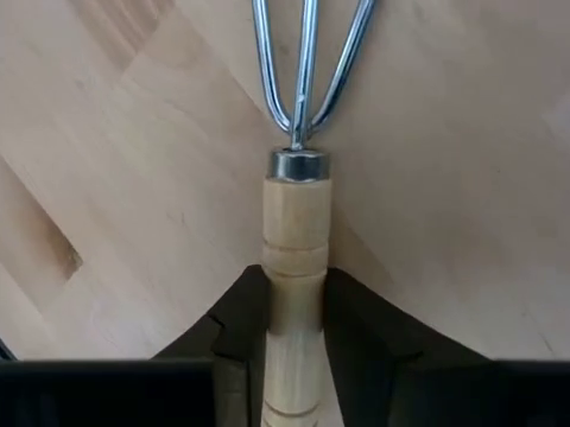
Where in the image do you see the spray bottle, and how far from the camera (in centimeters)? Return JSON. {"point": null, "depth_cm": null}
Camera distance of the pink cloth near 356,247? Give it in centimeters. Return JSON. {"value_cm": null}
Do you see a small rake anywhere? Return JSON. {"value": true}
